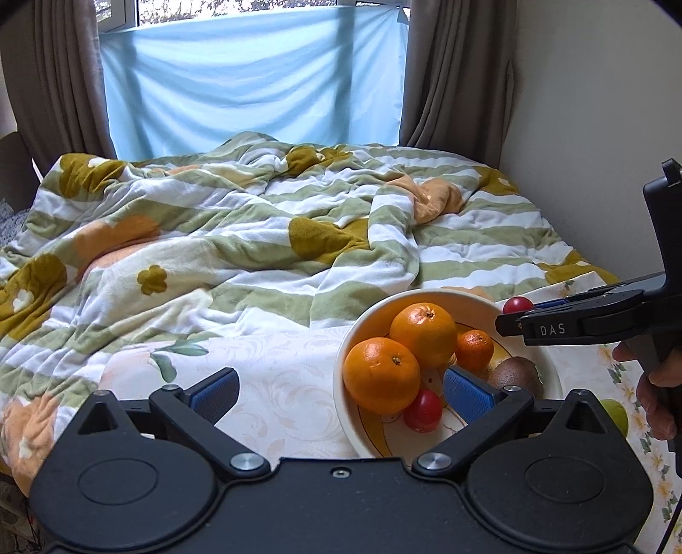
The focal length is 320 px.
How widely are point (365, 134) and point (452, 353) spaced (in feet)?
4.303

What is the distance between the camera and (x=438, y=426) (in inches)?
8.99

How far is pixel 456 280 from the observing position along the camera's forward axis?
60.2 centimetres

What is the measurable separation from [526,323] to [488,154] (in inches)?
50.91

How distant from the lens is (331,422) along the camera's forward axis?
23.6 cm

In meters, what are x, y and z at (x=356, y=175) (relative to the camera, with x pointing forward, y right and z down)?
(0.873, 0.044, -0.355)

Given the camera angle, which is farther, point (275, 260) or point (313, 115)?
point (313, 115)

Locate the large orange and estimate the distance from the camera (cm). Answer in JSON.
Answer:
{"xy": [382, 375], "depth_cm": 20.4}

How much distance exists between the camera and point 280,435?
0.225 metres

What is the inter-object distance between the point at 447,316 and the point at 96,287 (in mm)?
657

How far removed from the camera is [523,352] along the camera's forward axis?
25.9 centimetres

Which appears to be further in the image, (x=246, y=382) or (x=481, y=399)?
(x=246, y=382)

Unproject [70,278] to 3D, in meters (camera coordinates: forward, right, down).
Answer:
(0.571, -0.667, -0.047)

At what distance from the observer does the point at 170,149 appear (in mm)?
1151

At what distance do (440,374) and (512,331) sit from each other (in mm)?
72

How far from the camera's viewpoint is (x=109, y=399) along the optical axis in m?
0.077

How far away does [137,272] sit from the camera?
1.764 ft

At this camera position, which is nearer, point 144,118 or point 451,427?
point 451,427
